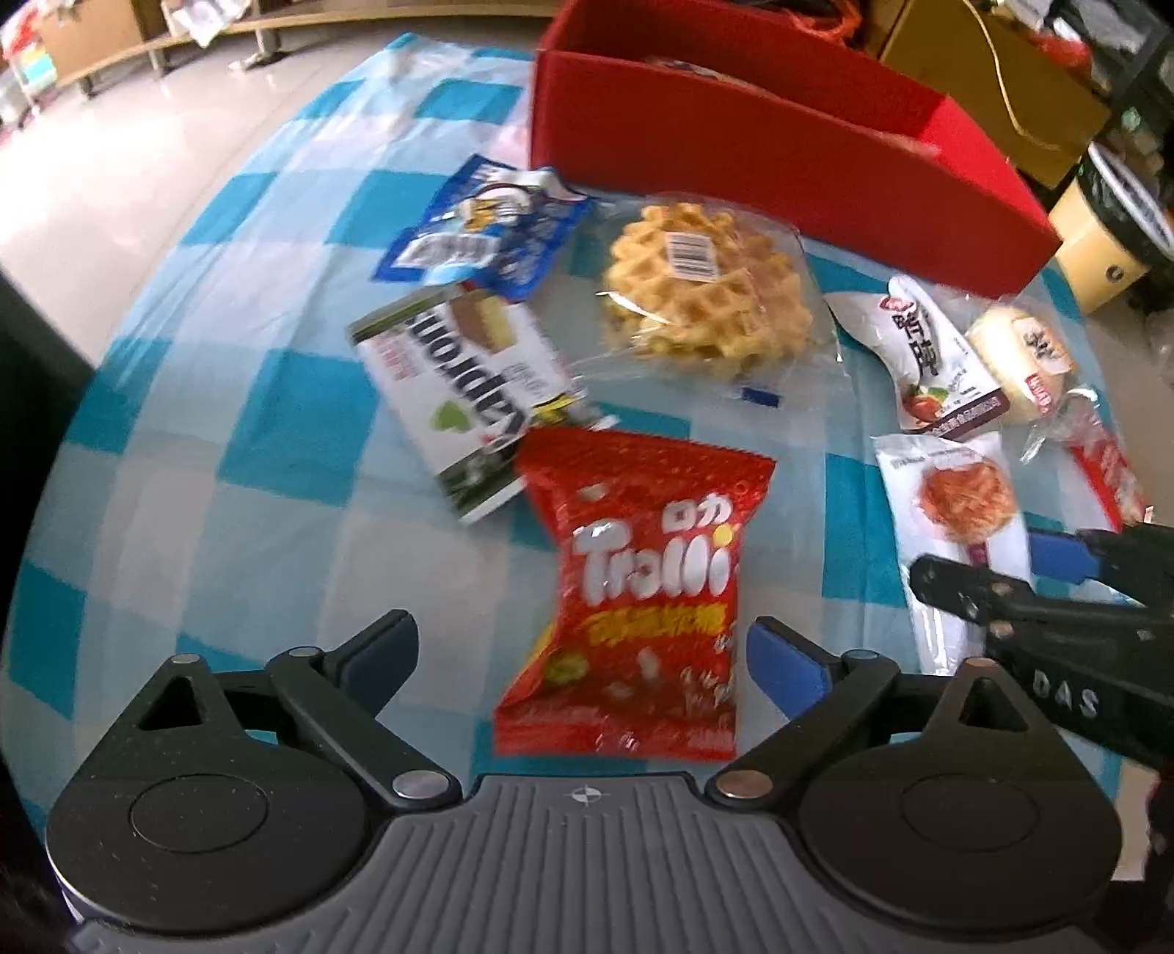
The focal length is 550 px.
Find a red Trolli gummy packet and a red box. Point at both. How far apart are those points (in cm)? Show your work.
Red Trolli gummy packet: pixel (629, 671), depth ~ 14.9 cm
Red box: pixel (797, 150), depth ~ 19.5 cm
Gap across the image ~ 21.8 cm
Depth gap = 19.5 - 14.9 = 4.6 cm
Straight-line distance = sqrt(gap across the image**2 + depth gap**2) = sqrt(21.8**2 + 4.6**2) = 22.3 cm
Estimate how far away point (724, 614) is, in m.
0.156
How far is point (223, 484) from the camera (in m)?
0.168
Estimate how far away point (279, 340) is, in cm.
18.8
